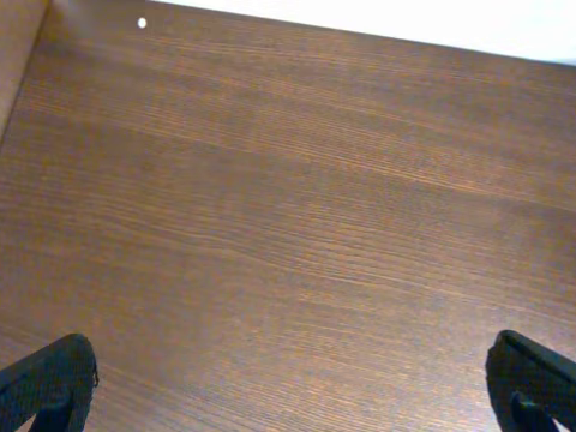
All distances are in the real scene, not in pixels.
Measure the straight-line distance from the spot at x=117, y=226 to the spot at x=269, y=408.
Just about 22.0 centimetres.
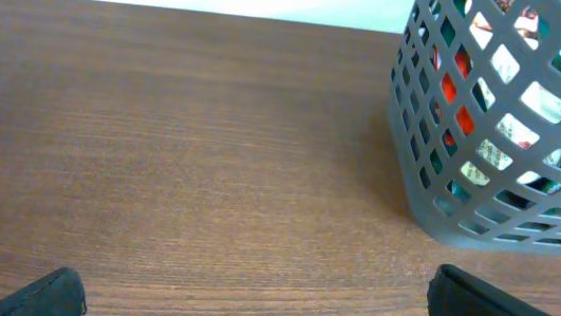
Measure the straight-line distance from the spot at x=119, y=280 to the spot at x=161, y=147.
Just about 13.2 centimetres.
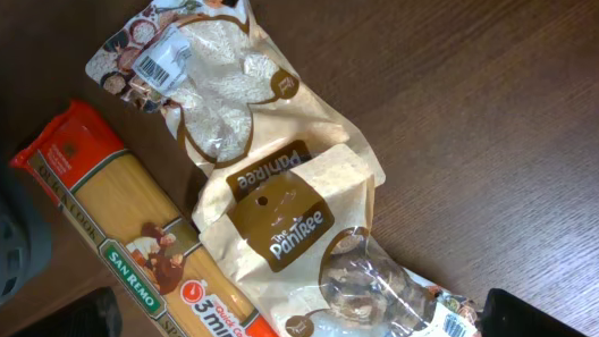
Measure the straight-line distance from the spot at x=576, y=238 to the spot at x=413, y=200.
Just about 13.1 centimetres.
